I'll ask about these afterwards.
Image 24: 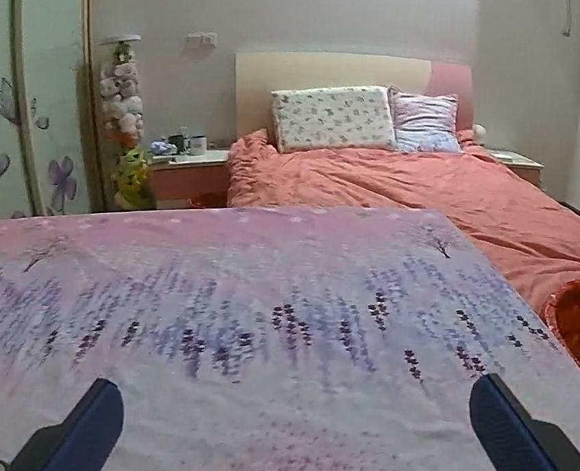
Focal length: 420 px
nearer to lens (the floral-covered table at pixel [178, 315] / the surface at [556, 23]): floral-covered table at pixel [178, 315]
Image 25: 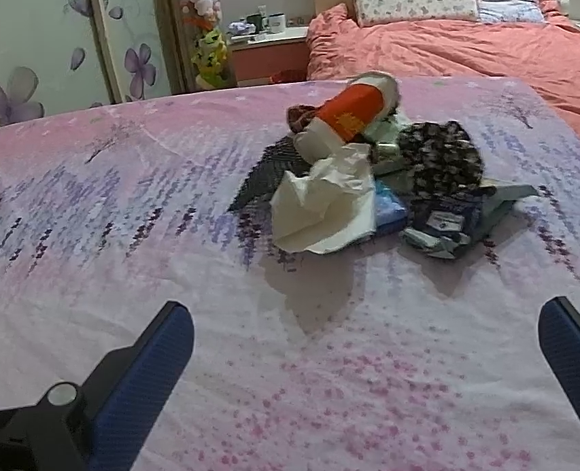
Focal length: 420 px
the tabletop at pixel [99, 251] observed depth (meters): 0.36
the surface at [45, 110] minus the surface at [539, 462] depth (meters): 1.08
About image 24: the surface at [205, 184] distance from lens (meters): 2.24
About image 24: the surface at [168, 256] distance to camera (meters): 0.53
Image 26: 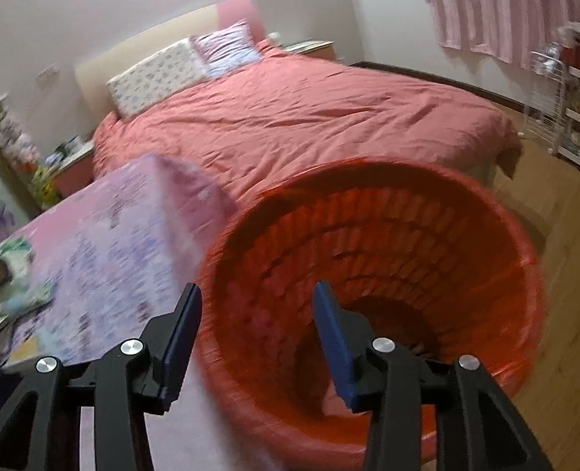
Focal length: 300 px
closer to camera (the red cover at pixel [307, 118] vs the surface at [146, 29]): red cover at pixel [307, 118]
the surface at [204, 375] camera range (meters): 0.18
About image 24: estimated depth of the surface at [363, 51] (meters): 2.41
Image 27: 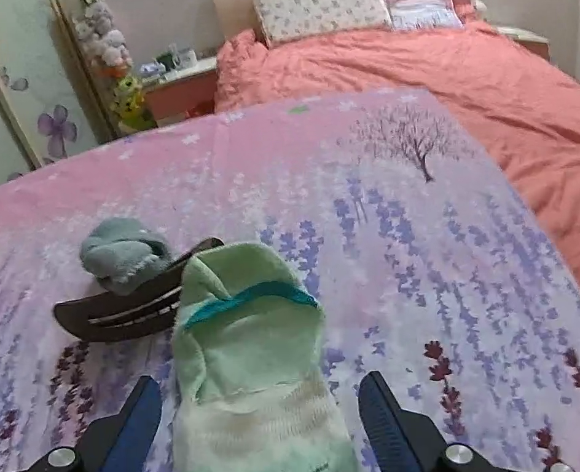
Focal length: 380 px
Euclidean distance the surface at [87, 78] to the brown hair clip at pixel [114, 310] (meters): 2.38
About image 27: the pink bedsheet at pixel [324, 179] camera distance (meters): 0.27
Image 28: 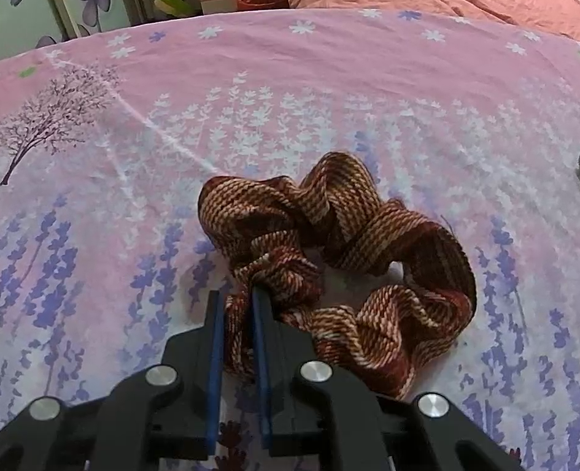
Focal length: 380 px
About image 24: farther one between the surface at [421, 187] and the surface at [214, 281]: surface at [421, 187]
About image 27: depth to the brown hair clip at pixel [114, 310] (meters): 0.18
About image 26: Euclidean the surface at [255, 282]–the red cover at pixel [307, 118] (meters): 0.87
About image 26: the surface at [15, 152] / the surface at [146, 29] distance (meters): 1.37
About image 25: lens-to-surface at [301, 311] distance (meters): 0.28
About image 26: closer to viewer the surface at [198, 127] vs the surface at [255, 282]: surface at [255, 282]
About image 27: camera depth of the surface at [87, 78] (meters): 1.99
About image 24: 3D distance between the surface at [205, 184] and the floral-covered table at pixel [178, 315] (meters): 1.90
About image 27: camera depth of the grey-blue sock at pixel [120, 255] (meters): 0.17
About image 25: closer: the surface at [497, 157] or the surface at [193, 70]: surface at [497, 157]
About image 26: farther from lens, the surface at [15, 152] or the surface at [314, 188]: surface at [15, 152]
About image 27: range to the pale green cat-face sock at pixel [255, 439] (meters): 0.13
